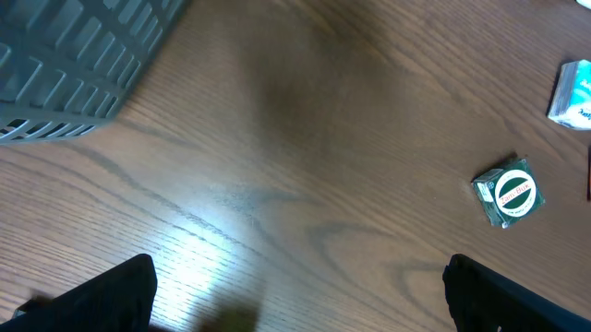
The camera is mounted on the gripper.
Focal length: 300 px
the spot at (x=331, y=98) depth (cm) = 34
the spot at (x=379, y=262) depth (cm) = 35
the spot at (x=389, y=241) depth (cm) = 35
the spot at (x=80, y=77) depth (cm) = 20
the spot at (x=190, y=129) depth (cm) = 32
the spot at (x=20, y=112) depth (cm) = 16
